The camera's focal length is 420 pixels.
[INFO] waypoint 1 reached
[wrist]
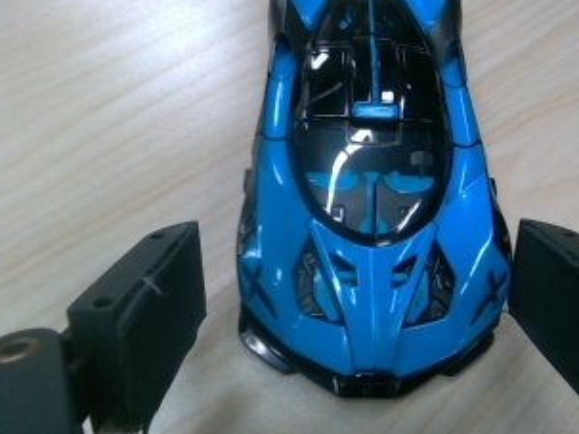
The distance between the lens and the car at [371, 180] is 11 centimeters.
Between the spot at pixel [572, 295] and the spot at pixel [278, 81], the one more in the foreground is the spot at pixel [572, 295].
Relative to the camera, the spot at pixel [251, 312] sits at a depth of 10 centimeters.
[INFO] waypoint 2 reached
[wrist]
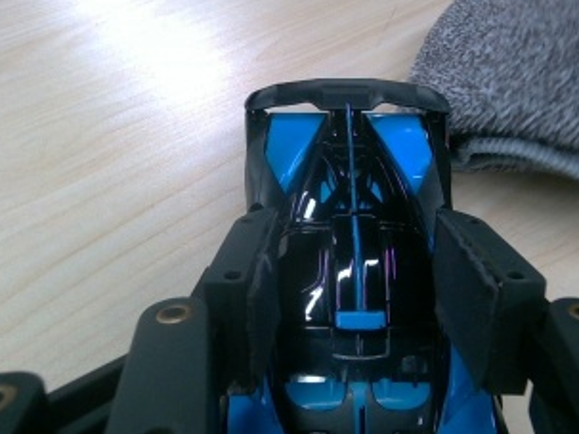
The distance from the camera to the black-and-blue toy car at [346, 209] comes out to 10 centimeters.
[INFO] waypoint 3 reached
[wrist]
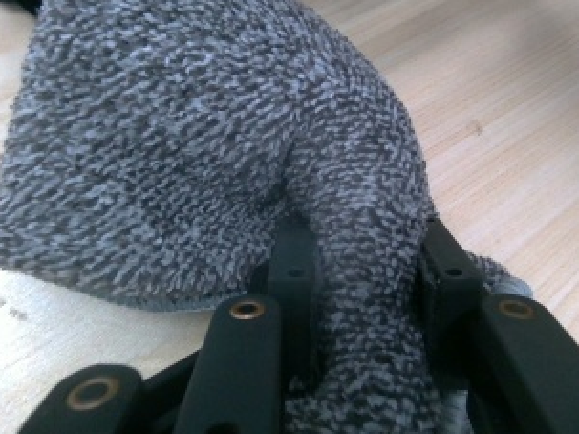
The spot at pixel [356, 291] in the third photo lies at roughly 8 centimeters from the camera.
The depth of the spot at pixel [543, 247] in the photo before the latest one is 14 centimeters.
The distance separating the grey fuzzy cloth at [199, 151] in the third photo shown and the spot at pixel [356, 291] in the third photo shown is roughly 4 centimeters.
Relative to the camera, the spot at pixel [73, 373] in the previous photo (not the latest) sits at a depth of 12 centimeters.
